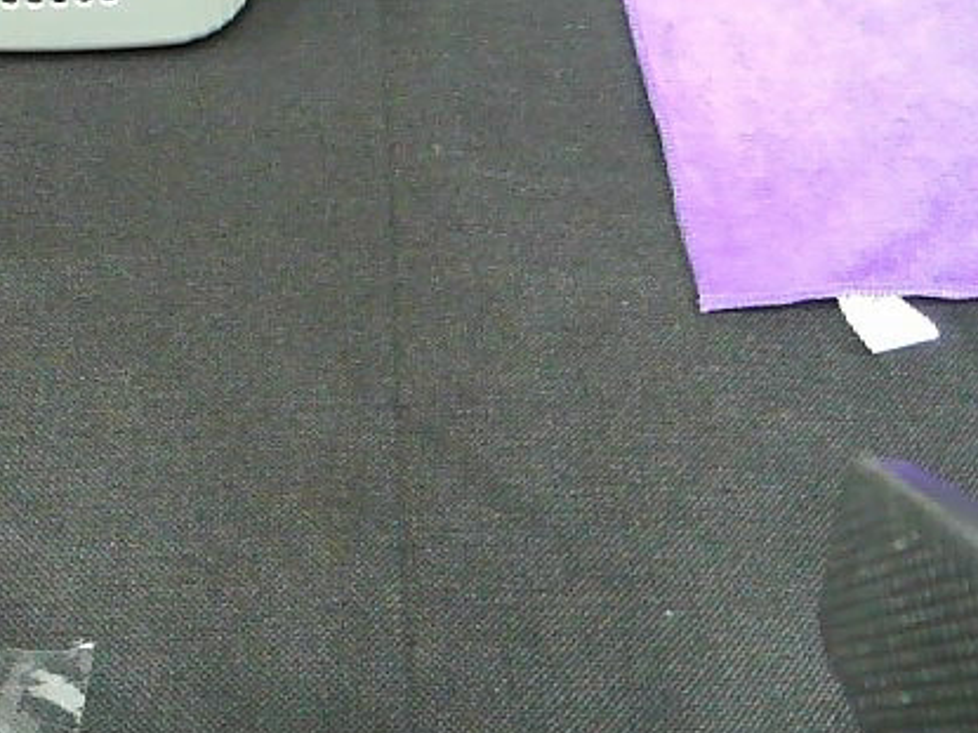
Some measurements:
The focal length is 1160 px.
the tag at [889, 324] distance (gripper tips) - 33.5 centimeters.
